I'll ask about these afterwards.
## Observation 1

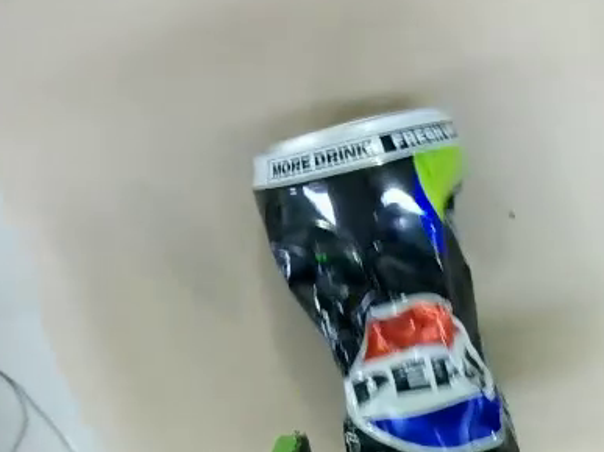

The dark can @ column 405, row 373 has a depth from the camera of 13.2 cm.
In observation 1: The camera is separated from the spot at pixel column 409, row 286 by 12.8 cm.
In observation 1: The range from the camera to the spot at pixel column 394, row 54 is 16.5 cm.
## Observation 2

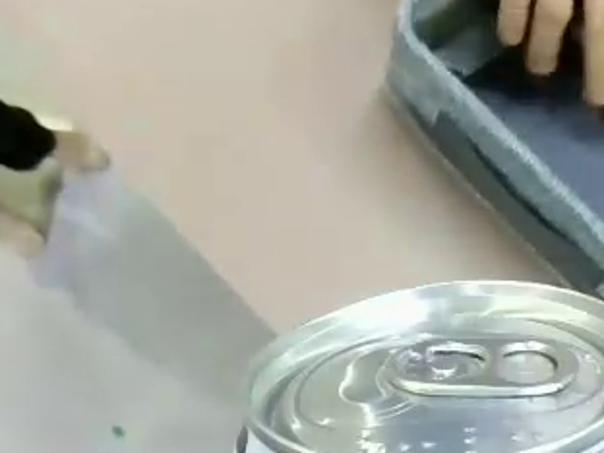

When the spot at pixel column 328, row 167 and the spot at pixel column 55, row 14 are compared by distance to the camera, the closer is the spot at pixel column 328, row 167.
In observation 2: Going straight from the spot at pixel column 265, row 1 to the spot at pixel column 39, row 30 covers 16.9 cm.
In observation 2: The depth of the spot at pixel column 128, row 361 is 131.8 cm.
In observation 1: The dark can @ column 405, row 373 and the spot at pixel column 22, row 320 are 134.1 cm apart.
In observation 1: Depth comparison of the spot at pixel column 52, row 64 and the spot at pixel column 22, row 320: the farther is the spot at pixel column 22, row 320.
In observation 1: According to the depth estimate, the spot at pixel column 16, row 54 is 18.5 cm from the camera.
